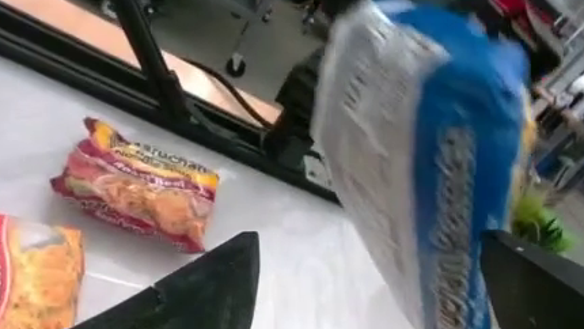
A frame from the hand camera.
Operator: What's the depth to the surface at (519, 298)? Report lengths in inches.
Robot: ~3.3in
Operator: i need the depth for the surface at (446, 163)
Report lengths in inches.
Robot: ~4.1in
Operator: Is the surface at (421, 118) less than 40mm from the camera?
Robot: Nope
